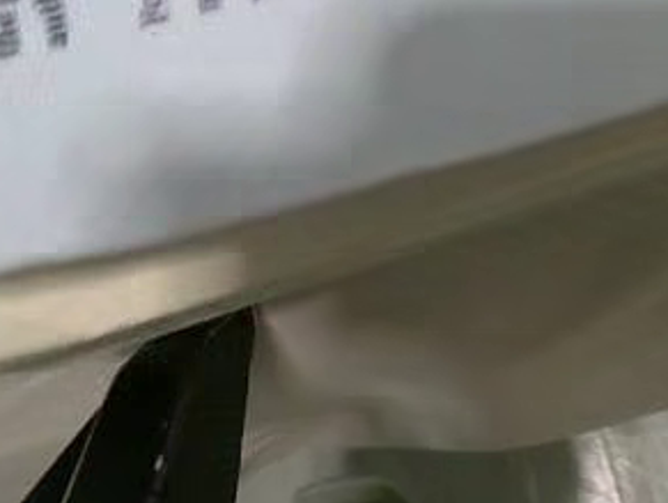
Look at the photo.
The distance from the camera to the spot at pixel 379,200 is 2.9 inches.
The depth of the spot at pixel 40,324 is 3.2 inches.
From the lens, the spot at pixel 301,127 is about 2.9 inches away.
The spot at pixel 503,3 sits 2.8 inches from the camera.
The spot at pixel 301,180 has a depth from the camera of 2.9 inches.
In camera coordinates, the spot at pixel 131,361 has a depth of 3.3 inches.
